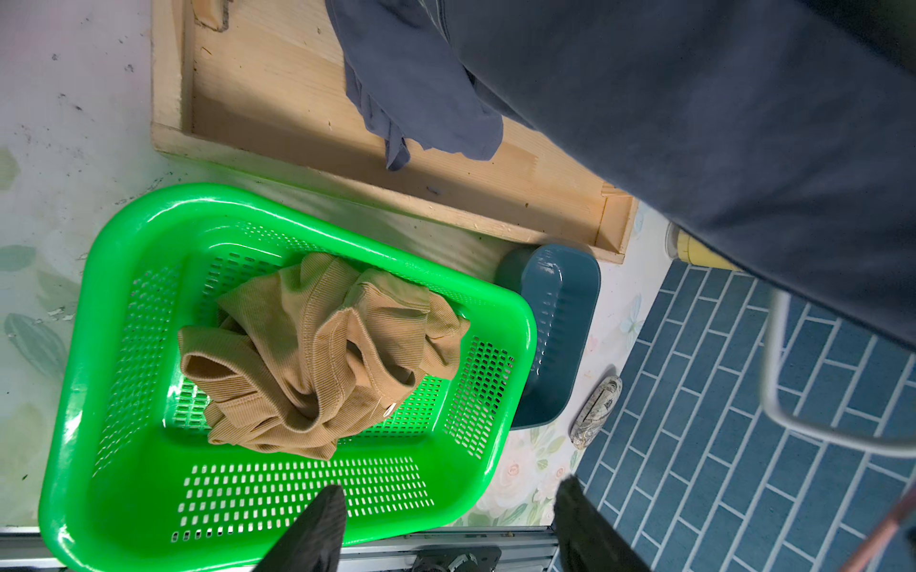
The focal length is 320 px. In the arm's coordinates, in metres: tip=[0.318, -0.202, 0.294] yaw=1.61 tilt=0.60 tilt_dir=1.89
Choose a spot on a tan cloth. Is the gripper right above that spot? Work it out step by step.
Tan cloth: at (329, 340)
Going straight down, the gripper lands at: (310, 307)
Gap right in the image ≈ 0.009 m
Gap up in the image ≈ -0.024 m
Image right, in the arm's axes = (cos(yaw), sin(yaw)) = (cos(1.61), sin(1.61)) = (-0.039, 0.999)
Image up, in the arm's axes = (-sin(yaw), cos(yaw)) = (-0.999, -0.039)
Move = gap right * image right + gap up * image up = 0.009 * (-0.039, 0.999) + (-0.024) * (-0.999, -0.039) = (0.024, 0.010) m
New position = tip + move = (0.318, -0.202) + (0.024, 0.010) = (0.342, -0.192) m
Distance to move = sqrt(0.024^2 + 0.010^2) = 0.026 m
Lined up (within 0.02 m)? 0.026 >= 0.02, so no
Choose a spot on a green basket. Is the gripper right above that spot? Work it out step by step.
Green basket: at (154, 499)
Going straight down, the gripper lands at: (310, 307)
Gap right in the image ≈ -0.128 m
Gap up in the image ≈ -0.133 m
Image right, in the arm's axes = (cos(yaw), sin(yaw)) = (cos(1.61), sin(1.61)) = (-0.039, 0.999)
Image up, in the arm's axes = (-sin(yaw), cos(yaw)) = (-0.999, -0.039)
Move = gap right * image right + gap up * image up = -0.128 * (-0.039, 0.999) + (-0.133) * (-0.999, -0.039) = (0.138, -0.123) m
New position = tip + move = (0.318, -0.202) + (0.138, -0.123) = (0.456, -0.325) m
Distance to move = sqrt(0.138^2 + (-0.123)^2) = 0.185 m
Lined up (within 0.02 m)? 0.185 >= 0.02, so no
